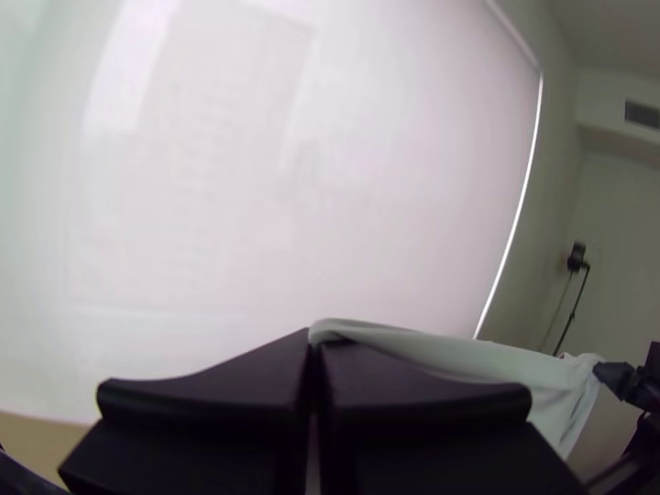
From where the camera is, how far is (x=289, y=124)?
49.0cm

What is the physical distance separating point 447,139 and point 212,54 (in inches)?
22.13

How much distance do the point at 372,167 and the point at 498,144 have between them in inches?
20.13

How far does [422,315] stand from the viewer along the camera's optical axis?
2.811 feet

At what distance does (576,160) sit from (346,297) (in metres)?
1.631

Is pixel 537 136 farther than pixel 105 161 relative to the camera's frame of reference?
Yes

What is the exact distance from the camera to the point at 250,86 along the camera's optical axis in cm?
43.5

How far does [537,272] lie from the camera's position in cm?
133.5

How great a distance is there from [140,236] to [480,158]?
841 millimetres

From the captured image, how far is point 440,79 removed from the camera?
636 millimetres

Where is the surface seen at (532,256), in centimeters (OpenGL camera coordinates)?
(91.0, -3.6, -121.7)

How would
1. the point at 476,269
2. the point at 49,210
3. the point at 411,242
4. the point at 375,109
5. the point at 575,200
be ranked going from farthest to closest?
1. the point at 575,200
2. the point at 476,269
3. the point at 411,242
4. the point at 375,109
5. the point at 49,210

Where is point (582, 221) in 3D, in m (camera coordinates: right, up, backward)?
(1.591, 0.169, -1.518)

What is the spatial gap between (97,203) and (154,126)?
0.455 feet

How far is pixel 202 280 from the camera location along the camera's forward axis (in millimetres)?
489

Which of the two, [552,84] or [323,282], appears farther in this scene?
[552,84]

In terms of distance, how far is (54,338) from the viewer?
13.99 inches

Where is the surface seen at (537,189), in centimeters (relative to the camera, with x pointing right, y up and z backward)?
(84.3, 23.7, -106.9)

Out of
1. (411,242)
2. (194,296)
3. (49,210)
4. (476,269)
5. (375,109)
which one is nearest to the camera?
(49,210)

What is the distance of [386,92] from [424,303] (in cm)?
56.0

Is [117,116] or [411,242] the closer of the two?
[117,116]

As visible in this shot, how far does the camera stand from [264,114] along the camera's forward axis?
463mm

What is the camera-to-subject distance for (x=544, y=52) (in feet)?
2.929
